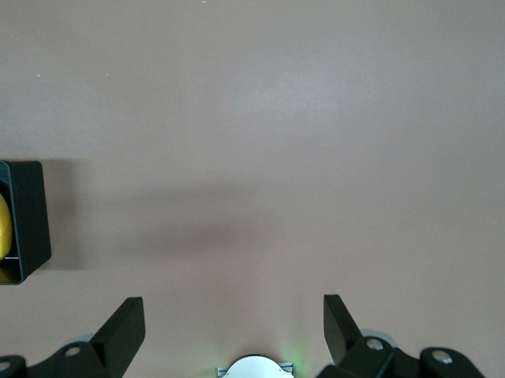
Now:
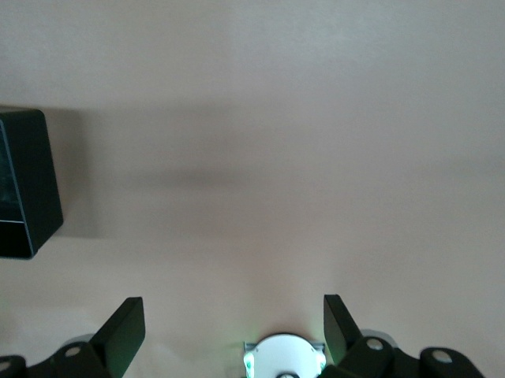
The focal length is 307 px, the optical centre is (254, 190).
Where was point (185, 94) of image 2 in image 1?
[153, 142]
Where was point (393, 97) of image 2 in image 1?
[313, 134]
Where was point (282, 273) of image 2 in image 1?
[244, 293]
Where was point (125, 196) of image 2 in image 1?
[105, 229]
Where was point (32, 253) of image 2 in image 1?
[22, 279]
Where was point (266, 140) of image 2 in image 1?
[219, 174]
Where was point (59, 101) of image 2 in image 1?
[54, 154]
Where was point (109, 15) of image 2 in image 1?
[95, 89]
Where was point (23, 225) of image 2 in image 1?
[16, 259]
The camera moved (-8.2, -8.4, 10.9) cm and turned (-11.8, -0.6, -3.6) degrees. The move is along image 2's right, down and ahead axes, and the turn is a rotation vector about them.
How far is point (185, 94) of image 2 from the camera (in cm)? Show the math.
Match in image 1: (153, 142)
Lens distortion: small
Without the rotation = (153, 142) rotated by (11.8, 0.6, 3.6) degrees = (156, 68)
Parallax in x = 156 - 185 = -29 px
Pixels from centre = 156 - 254 = -98 px
Depth = (focal length * move right - pixels from centre * move ahead) / parallax = (307 * (-8.2) - (-98) * 10.9) / (-29) = (-2517.4 - (-1068.2)) / (-29) = -1449.2 / (-29) = 50.0 cm
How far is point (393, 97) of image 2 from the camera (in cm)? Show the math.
Match in image 1: (313, 134)
Lens distortion: small
Without the rotation = (313, 134) rotated by (11.8, 0.6, 3.6) degrees = (326, 69)
Parallax in x = 326 - 393 = -67 px
Pixels from centre = 326 - 254 = 72 px
Depth = (focal length * move right - pixels from centre * move ahead) / parallax = (307 * (-8.2) - 72 * 10.9) / (-67) = (-2517.4 - 784.8) / (-67) = -3302.2 / (-67) = 49.3 cm
